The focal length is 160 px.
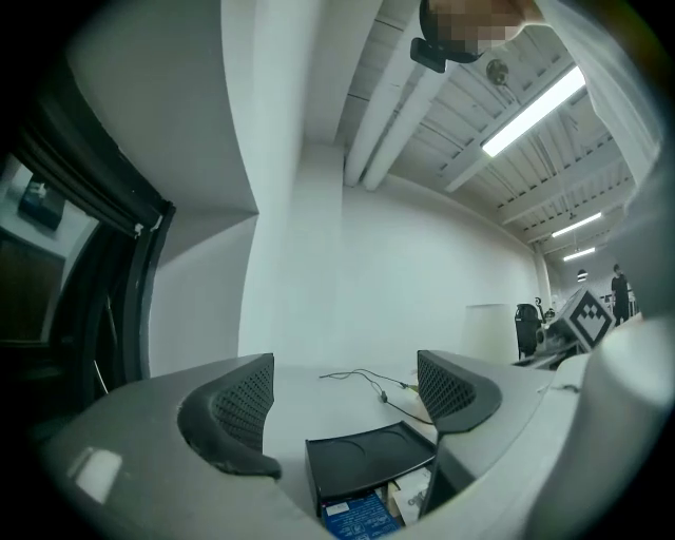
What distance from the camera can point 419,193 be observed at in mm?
1717

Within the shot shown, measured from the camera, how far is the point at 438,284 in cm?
147.2

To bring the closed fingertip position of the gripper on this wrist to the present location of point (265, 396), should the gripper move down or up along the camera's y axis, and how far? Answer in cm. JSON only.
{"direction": "down", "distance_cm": 1.8}

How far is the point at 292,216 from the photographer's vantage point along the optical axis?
1.049 metres

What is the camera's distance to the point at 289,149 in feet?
2.082

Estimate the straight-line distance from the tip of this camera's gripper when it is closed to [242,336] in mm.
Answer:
352

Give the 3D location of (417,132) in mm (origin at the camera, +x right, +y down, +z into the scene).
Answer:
(830, -1517, 1287)

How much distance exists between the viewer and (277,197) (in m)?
0.604

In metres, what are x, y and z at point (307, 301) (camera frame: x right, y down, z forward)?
(-0.202, 0.179, 0.954)

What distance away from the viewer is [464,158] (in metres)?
1.348

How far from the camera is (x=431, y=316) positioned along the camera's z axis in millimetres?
1371

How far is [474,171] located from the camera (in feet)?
4.374

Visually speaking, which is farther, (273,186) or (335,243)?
(335,243)

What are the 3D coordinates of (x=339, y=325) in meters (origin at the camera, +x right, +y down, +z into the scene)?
(-0.010, 0.399, 1.152)

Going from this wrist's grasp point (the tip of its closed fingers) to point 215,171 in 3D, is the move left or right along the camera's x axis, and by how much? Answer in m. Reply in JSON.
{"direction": "left", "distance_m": 0.258}

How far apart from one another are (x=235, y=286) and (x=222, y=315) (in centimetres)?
7.8

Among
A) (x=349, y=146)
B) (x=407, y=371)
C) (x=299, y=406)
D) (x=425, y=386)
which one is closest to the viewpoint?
(x=425, y=386)

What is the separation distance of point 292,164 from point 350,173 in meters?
0.718

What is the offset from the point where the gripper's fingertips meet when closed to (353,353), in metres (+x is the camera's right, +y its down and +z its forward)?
(0.094, 0.569, 1.016)

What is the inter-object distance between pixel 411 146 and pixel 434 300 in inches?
68.66

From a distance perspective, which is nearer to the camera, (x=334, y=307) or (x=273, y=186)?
(x=273, y=186)

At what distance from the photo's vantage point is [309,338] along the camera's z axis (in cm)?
90.5

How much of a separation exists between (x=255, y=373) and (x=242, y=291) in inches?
13.22

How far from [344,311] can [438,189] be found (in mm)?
1942

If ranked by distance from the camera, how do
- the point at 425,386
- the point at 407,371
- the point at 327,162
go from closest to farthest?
the point at 425,386 < the point at 407,371 < the point at 327,162

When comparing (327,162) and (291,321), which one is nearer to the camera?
(291,321)

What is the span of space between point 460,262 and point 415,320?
999 mm
